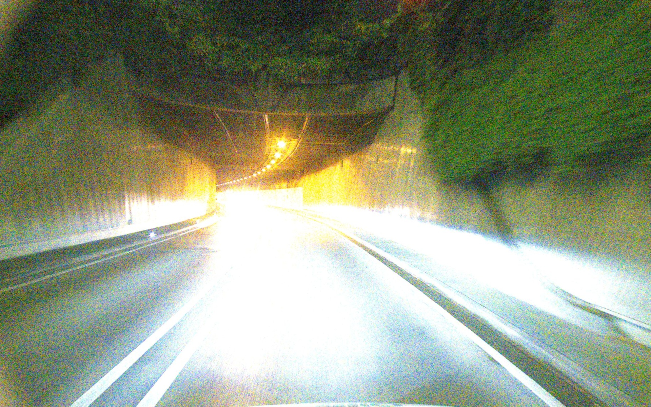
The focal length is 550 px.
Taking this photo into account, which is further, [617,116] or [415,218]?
[415,218]

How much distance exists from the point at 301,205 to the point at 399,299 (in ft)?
176

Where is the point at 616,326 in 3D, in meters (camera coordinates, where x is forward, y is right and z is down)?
(5.97, 3.12, 1.31)

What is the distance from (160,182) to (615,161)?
21648 millimetres

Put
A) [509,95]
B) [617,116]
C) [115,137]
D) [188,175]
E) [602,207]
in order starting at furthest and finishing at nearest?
[188,175], [115,137], [509,95], [602,207], [617,116]

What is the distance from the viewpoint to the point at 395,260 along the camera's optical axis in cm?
1375

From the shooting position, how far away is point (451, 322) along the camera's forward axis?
282 inches

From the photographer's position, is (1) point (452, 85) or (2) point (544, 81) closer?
(2) point (544, 81)

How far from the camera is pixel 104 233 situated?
680 inches

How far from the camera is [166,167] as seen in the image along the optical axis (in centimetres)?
2569

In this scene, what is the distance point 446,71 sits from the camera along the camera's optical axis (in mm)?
12781

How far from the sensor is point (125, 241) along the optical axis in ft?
55.3

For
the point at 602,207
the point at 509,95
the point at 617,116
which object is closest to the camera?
the point at 617,116

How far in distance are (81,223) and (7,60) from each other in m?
5.64

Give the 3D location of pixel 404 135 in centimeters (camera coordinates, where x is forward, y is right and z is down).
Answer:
(1811, 243, -203)

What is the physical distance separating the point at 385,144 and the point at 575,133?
15.8m

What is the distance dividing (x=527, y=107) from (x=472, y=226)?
3978mm

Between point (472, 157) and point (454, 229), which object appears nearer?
point (472, 157)

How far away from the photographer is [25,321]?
6.65 m

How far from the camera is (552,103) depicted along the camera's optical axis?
21.1ft

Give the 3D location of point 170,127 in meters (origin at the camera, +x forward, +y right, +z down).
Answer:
(26.18, -7.66, -3.34)

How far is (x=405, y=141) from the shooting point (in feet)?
59.1

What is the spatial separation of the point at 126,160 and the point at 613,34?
656 inches
